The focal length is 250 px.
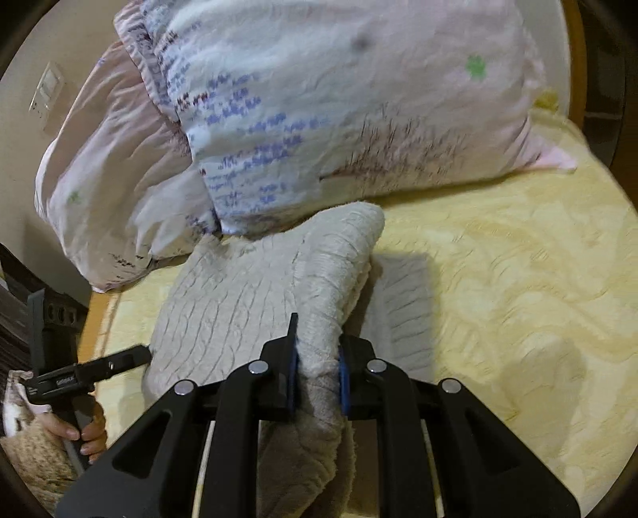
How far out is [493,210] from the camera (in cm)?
18.9

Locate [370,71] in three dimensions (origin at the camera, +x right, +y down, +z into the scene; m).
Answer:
(0.038, -0.139, 0.137)

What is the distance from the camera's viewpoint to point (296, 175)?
0.214 metres

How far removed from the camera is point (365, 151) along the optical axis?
0.188 metres

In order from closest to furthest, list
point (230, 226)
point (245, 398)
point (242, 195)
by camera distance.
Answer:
point (245, 398) → point (242, 195) → point (230, 226)

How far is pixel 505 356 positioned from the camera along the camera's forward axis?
0.128 metres

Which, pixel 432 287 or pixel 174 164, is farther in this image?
pixel 174 164

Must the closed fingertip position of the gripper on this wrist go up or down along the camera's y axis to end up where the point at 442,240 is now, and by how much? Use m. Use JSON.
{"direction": "up", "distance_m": 0.055}

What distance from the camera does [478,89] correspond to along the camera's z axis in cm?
12.7

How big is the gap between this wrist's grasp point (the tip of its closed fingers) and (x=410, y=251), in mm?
120

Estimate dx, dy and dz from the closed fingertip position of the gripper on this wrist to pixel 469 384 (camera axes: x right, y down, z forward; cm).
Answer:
(10.5, 5.1, 0.2)

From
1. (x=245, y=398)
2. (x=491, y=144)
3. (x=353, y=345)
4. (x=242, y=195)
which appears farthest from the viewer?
(x=242, y=195)

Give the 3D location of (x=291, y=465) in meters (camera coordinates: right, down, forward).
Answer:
(-0.009, 0.071, 0.062)

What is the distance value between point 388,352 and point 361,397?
8.6 centimetres

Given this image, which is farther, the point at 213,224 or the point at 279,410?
the point at 213,224

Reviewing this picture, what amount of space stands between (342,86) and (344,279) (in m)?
0.145

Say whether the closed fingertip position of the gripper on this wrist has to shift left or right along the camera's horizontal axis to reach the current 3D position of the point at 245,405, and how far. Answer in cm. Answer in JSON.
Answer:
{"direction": "left", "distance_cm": 2.2}

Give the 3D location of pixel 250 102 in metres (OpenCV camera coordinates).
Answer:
(-0.058, -0.135, 0.170)

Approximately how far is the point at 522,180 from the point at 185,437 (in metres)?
0.326

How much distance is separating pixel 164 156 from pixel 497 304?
0.382 metres

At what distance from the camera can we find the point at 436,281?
18.3 centimetres

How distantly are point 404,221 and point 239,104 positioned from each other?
188 mm

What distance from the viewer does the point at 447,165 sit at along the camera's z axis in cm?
18.7

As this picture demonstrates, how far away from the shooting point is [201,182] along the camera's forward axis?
0.277m

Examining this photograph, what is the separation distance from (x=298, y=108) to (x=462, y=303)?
20.1cm

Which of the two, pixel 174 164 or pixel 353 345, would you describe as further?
pixel 174 164

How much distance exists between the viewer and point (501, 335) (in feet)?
0.452
